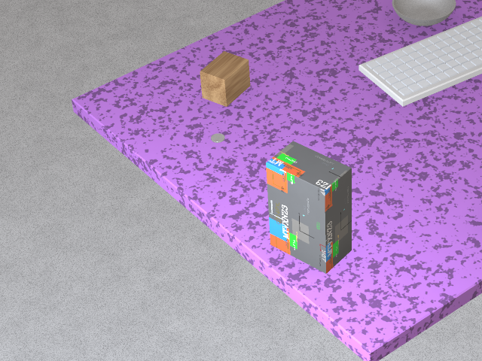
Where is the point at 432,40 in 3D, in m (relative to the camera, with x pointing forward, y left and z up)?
(2.222, -0.340, 0.249)

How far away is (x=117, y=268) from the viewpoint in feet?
10.415

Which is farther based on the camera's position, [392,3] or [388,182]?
[392,3]

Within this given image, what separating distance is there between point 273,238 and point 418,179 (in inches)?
10.61

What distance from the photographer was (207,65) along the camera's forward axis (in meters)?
2.131

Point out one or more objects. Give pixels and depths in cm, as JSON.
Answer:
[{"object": "block", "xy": [225, 78], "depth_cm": 209.9}]

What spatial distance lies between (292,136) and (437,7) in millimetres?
457

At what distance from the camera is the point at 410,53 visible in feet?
7.209

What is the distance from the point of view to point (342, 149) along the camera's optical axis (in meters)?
2.027

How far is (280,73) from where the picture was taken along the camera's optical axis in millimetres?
2200

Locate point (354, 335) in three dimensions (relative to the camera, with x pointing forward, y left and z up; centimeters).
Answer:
(171.4, -15.5, -21.3)

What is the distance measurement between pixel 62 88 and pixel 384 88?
184.0cm

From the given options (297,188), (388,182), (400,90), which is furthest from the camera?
(400,90)

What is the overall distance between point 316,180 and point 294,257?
0.164m

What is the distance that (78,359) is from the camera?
2945mm

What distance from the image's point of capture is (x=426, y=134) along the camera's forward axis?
6.709ft

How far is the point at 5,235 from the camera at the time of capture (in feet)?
10.818

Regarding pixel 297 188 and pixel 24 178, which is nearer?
pixel 297 188
